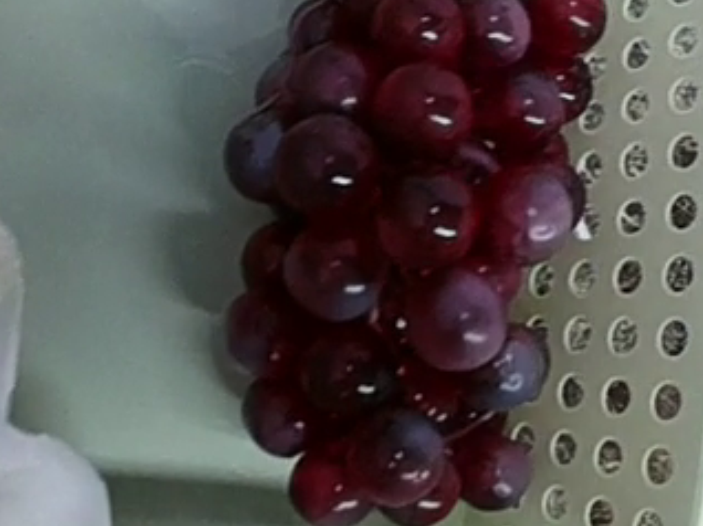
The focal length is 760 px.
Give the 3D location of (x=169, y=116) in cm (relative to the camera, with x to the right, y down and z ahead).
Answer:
(-4.5, -3.6, 18.1)

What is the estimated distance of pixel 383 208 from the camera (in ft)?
0.482

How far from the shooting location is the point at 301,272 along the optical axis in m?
0.150

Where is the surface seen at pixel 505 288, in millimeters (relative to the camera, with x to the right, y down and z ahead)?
(33, 6, 163)

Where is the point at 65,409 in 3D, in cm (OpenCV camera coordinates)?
(-6.7, 3.4, 16.7)

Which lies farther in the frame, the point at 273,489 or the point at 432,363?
the point at 273,489

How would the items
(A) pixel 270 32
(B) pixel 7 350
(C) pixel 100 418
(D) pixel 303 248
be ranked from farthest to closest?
(A) pixel 270 32 > (C) pixel 100 418 > (D) pixel 303 248 > (B) pixel 7 350

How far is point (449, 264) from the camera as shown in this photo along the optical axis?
0.146 metres

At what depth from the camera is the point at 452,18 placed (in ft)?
0.505

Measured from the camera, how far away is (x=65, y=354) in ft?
0.549

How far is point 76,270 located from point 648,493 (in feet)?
0.469

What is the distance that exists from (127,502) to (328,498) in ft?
0.169

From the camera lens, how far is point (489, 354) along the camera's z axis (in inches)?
5.74

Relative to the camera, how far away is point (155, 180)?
0.179m

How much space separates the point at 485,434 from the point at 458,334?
0.156 feet

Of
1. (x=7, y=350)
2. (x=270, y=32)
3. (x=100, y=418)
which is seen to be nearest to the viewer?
(x=7, y=350)

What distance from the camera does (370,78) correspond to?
0.152 m

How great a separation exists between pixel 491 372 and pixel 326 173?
0.173 ft

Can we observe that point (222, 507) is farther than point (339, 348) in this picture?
Yes

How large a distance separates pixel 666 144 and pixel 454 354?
0.080 metres

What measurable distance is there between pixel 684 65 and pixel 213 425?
147 millimetres

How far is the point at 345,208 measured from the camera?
0.149 metres

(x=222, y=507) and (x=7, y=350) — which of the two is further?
(x=222, y=507)
